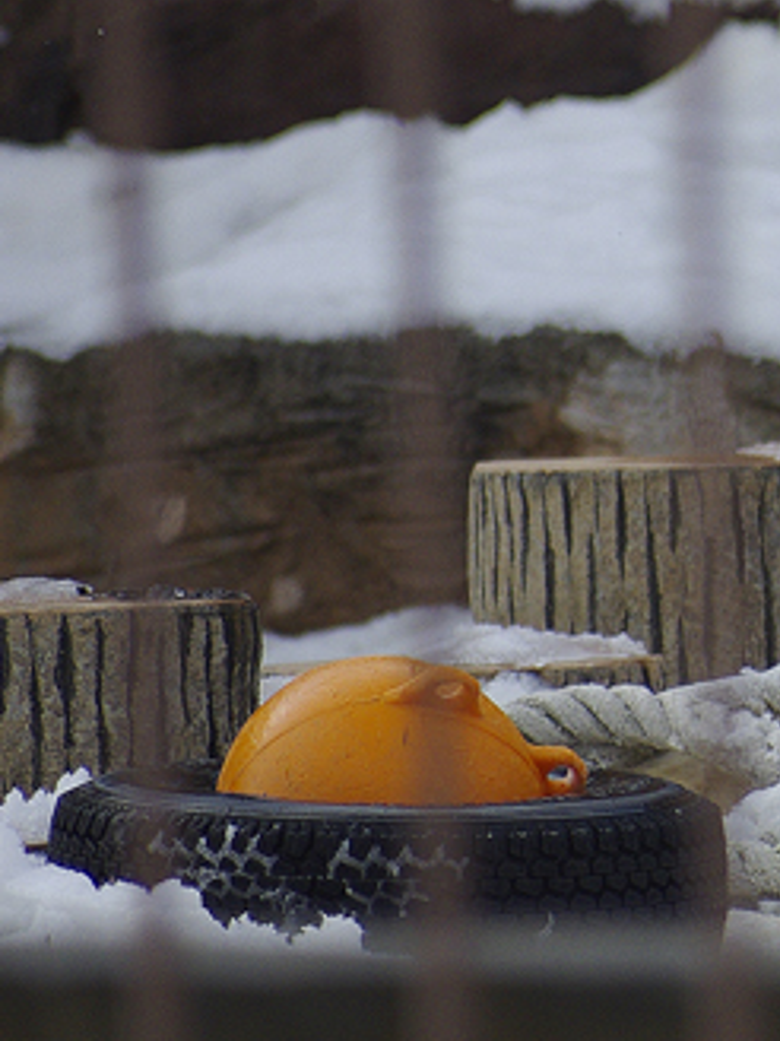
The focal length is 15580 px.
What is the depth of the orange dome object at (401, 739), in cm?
1372.9
